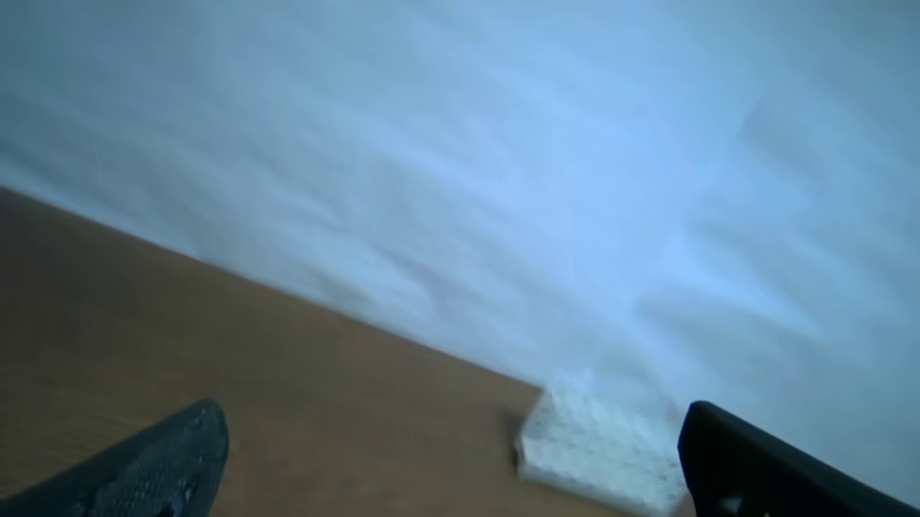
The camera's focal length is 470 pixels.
| the rack at (601, 448) forward distance from tips along the gripper's axis | 27.9 cm |
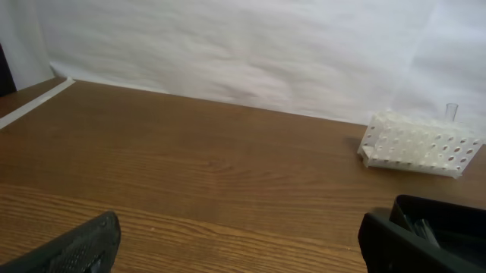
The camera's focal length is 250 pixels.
| the tray at (448, 220) forward distance from tips along the gripper's axis | 18.8 cm |
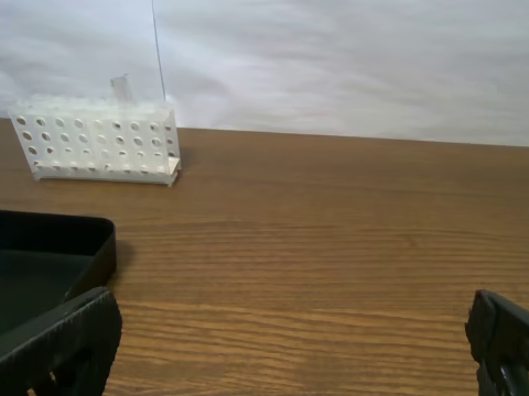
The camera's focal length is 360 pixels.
| the rack at (96, 140) forward distance from tips along the gripper's axis | 34.2 cm |
